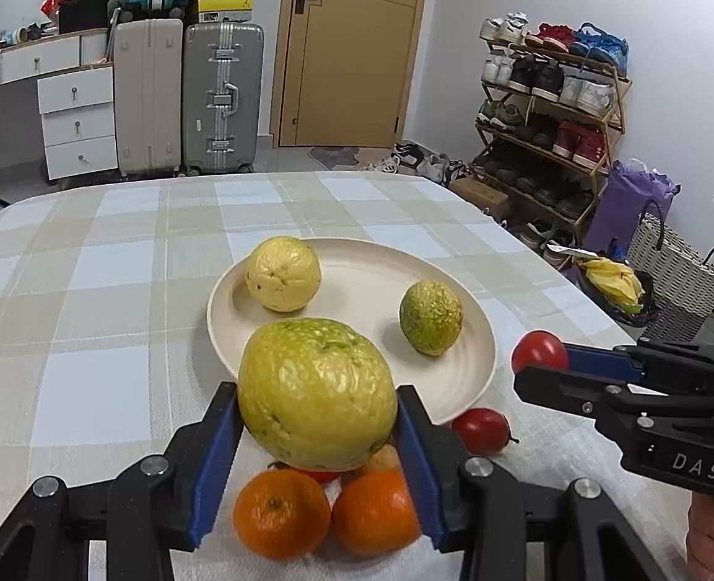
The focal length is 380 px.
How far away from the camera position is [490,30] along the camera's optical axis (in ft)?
4.578

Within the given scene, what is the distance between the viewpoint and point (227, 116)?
1.470m

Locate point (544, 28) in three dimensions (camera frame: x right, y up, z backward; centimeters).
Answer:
(86.0, 113.8, -123.4)

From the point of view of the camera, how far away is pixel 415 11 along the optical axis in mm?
2012

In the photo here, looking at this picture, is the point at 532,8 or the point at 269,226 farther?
the point at 532,8

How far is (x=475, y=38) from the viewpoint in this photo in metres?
1.815

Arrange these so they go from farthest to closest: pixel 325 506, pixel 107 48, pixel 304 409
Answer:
pixel 107 48 → pixel 325 506 → pixel 304 409

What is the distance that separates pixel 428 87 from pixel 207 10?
1539 mm

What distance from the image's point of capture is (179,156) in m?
1.507

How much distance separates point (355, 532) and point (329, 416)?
0.241ft

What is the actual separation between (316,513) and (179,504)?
0.275ft

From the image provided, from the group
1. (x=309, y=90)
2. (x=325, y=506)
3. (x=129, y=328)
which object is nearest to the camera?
(x=325, y=506)

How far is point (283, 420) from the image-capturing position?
0.093 m

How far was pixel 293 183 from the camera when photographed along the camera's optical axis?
1.646 ft

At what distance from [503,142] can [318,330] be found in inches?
77.09

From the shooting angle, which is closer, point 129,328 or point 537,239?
point 129,328

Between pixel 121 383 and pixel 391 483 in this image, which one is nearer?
pixel 391 483

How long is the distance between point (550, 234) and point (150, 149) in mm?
1777

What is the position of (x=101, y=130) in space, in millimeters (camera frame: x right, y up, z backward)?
(-1067, 693, -1248)

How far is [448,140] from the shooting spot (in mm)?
2252

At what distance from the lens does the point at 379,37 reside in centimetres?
203.8

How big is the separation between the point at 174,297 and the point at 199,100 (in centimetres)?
147.8

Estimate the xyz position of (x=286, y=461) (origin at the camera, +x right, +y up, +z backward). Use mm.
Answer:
(-19, -48, -99)
